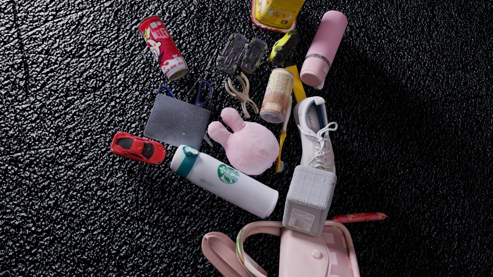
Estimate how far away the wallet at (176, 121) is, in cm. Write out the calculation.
Opposite edges: (149, 115), (204, 133)
True span across the line of sight ≈ 12.2 cm
Apparent span = sqrt((204 - 149)^2 + (133 - 115)^2) = 58 px
Focal length ≈ 350 px
Depth = focal length * true span / apparent span = 350 * 12.2 / 58 = 73.6 cm
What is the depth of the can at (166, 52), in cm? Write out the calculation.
Opposite edges: (146, 17), (180, 78)
True span across the line of sight ≈ 14.9 cm
Apparent span = sqrt((180 - 146)^2 + (78 - 17)^2) = 70 px
Depth = focal length * true span / apparent span = 350 * 14.9 / 70 = 74.5 cm
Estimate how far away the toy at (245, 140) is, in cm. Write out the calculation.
Opposite edges: (221, 112), (275, 161)
True span across the line of sight ≈ 15.7 cm
Apparent span = sqrt((275 - 221)^2 + (161 - 112)^2) = 73 px
Depth = focal length * true span / apparent span = 350 * 15.7 / 73 = 75.3 cm
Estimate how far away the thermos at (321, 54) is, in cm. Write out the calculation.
Opposite edges: (338, 11), (308, 85)
True span across the line of sight ≈ 19.8 cm
Apparent span = sqrt((338 - 308)^2 + (85 - 11)^2) = 80 px
Depth = focal length * true span / apparent span = 350 * 19.8 / 80 = 86.6 cm
